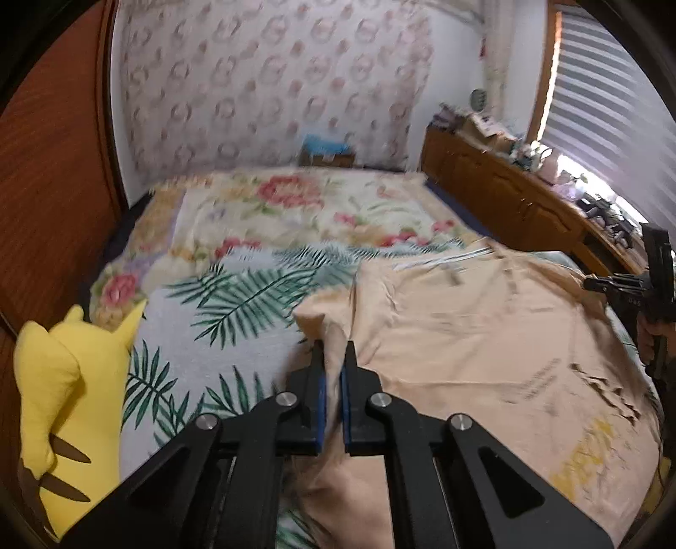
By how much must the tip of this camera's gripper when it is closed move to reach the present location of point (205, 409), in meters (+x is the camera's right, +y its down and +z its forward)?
(-0.084, 0.049, 0.009)

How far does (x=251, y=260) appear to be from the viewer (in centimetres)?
63.5

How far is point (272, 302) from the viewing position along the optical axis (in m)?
0.217

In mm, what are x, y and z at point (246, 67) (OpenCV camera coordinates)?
(-580, -1400, 1200)

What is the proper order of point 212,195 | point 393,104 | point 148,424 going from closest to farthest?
1. point 148,424
2. point 212,195
3. point 393,104

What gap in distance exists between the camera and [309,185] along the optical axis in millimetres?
1074

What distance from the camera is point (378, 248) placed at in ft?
2.481

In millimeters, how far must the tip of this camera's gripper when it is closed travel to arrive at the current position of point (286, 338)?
72

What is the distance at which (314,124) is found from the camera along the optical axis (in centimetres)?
163.0

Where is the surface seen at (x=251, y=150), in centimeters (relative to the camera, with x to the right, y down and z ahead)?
(-59.8, -93.2, 162.3)

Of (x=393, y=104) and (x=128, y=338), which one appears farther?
(x=393, y=104)

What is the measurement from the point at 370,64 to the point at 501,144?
3.542 ft

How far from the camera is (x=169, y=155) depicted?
4.654 feet

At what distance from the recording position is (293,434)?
0.062m

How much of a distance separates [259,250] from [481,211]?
4.965 feet

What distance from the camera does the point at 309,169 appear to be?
121.1 cm

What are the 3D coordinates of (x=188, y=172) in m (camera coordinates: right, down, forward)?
(-1.068, -0.785, 1.559)

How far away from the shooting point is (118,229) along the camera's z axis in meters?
0.654

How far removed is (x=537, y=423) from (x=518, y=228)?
1.501 metres

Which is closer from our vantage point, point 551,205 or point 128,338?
point 128,338

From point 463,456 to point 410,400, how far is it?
118mm

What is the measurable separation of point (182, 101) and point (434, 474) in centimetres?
199.5

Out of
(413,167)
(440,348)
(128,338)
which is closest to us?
(440,348)

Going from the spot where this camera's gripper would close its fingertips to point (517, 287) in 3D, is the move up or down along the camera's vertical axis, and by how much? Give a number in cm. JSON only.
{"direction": "up", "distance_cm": 2.6}

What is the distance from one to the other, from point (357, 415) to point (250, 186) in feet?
3.622

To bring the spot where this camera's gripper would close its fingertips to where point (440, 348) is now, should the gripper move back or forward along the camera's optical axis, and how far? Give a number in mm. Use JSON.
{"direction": "forward", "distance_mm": 61}

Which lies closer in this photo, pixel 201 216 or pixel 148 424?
pixel 148 424
